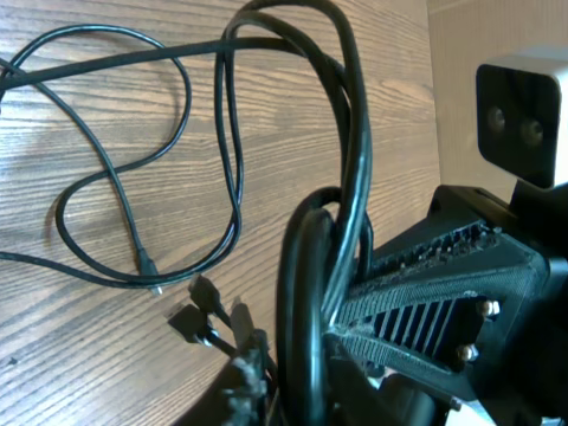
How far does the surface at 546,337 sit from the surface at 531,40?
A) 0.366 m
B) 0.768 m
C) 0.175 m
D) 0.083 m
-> B)
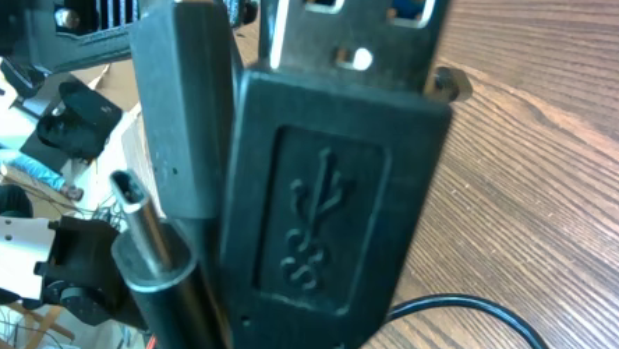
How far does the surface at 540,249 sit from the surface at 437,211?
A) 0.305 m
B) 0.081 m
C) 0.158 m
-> B)
